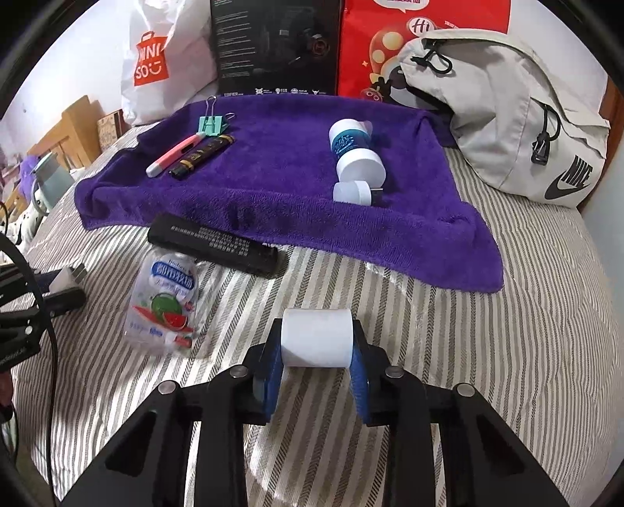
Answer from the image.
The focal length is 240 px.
- I want to know how far point (329, 116) is from the camera. (in centimetres) Digits only.
= 25.1
- How far is point (209, 232) from where the picture was taken? (in centimetres) Digits only.
= 12.7
- How far away does point (268, 402) sit from the point where this was shot? (in centimetres) Digits only.
= 6.9
- Along the viewing direction, how far away is point (449, 135)? (in centimetres) Digits only.
= 23.5
- From the camera, how far is point (164, 104)? (in centimetres) Digits only.
= 29.2
- Which is nearest the camera out of point (413, 123) and point (297, 455)?
= point (297, 455)
